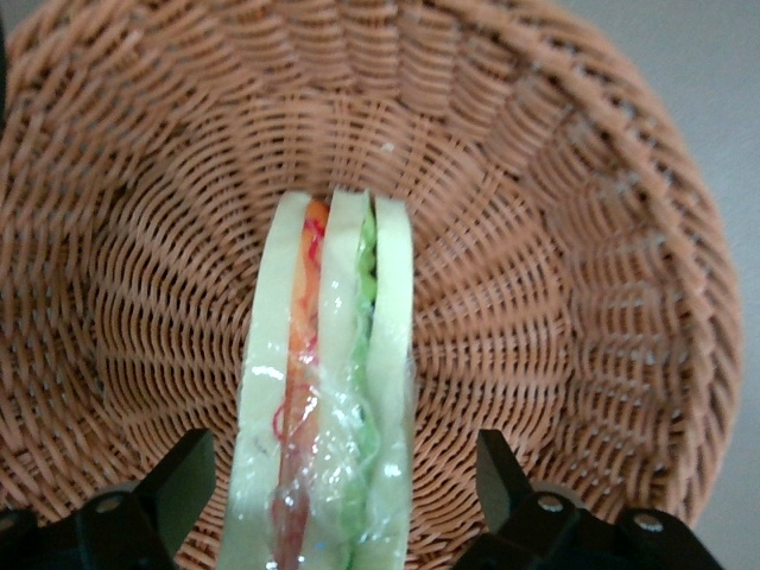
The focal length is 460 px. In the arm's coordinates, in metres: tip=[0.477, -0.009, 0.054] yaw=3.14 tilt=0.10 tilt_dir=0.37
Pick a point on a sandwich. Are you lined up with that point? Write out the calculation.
Sandwich: pixel (328, 391)
Going straight down, the gripper lands at: (349, 438)
Offset right in the picture: about -0.003 m
Offset up in the picture: about 0.026 m
Picture right, in the arm's axes = (cos(yaw), sin(yaw)) = (cos(3.14), sin(3.14)) = (-1.000, 0.002)
Picture up, in the arm's axes = (-sin(yaw), cos(yaw)) = (-0.002, -1.000)
Move = offset right * picture right + offset up * picture up = -0.003 * (-1.000, 0.002) + 0.026 * (-0.002, -1.000) = (0.003, -0.026) m
Target = tip + move = (0.477, -0.009) + (0.003, -0.026) = (0.480, -0.035) m
Distance to move = sqrt(0.003^2 + (-0.026)^2) = 0.026 m
Lined up (within 0.02 m)? 0.026 >= 0.02, so no
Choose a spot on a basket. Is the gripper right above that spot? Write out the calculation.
Basket: pixel (557, 297)
Going straight down, the gripper lands at: (349, 438)
Offset right in the picture: about 0.080 m
Offset up in the picture: about 0.043 m
Picture right, in the arm's axes = (cos(yaw), sin(yaw)) = (cos(3.14), sin(3.14)) = (-1.000, 0.002)
Picture up, in the arm's axes = (-sin(yaw), cos(yaw)) = (-0.002, -1.000)
Move = offset right * picture right + offset up * picture up = 0.080 * (-1.000, 0.002) + 0.043 * (-0.002, -1.000) = (-0.080, -0.043) m
Target = tip + move = (0.477, -0.009) + (-0.080, -0.043) = (0.397, -0.052) m
Distance to move = sqrt((-0.080)^2 + (-0.043)^2) = 0.091 m
Lined up (within 0.02 m)? 0.091 >= 0.02, so no
